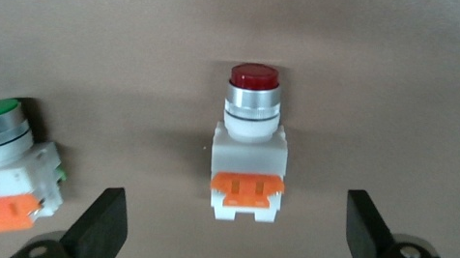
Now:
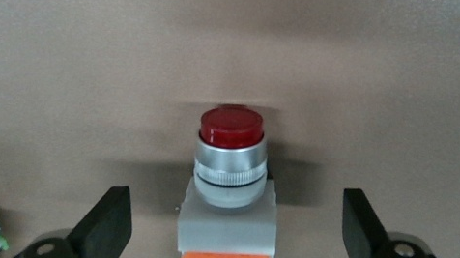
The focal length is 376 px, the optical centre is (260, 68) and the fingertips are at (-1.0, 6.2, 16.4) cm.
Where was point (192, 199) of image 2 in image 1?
[223, 130]
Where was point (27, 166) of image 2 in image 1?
[84, 116]
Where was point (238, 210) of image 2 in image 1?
[258, 140]
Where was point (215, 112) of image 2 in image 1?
[241, 66]
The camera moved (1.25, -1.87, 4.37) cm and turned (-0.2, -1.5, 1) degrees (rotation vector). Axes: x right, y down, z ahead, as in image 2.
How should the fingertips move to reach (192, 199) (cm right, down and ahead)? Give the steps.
Same point in image 1: (223, 130)
Lens distortion: small
With the camera's turn undone = (223, 130) rotated by (0.2, 1.5, -1) degrees = (234, 129)
Disparity in y = 129 - 199 = -70 px
Pixels from centre = 129 - 68 = 61 px
Depth = (focal length · move down - pixels from centre · move ahead) / disparity = (376 · (-1.87) - 61 · 4.37) / (-70) = (-703.12 - 266.57) / (-70) = -969.69 / (-70) = 13.9 cm
Right of the camera = (x - centre x) · depth / focal length = (192 - 260) · 13.9 / 376 = -2.5 cm
Down from the camera = (y - centre y) · depth / focal length = (199 - 68) · 13.9 / 376 = 4.8 cm
From the fingertips = (right, down, depth) - fingertips = (-2.5, 4.8, 13.9) - (-1.0, 6.2, 16.4) = (-1.5, -1.4, -2.5) cm
Between the fingers? maybe
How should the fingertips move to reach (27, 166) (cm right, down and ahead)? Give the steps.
Same point in image 1: (84, 116)
Lens distortion: small
With the camera's turn undone = (84, 116) rotated by (0.2, 1.5, -1) degrees = (97, 117)
Disparity in x = 97 - 27 = 70 px
Pixels from centre = 97 - 260 = -163 px
Depth = (focal length · move right - pixels from centre · move ahead) / disparity = (376 · 1.25 - (-163) · 4.37) / 70 = (470 - (-712.31)) / 70 = 1182.31 / 70 = 16.9 cm
Right of the camera ≈ -10.6 cm
Down from the camera ≈ 4.5 cm
From the fingertips = (right, down, depth) - fingertips = (-10.6, 4.5, 16.9) - (-1.0, 6.2, 16.4) = (-9.6, -1.7, 0.5) cm
Between the fingers? no
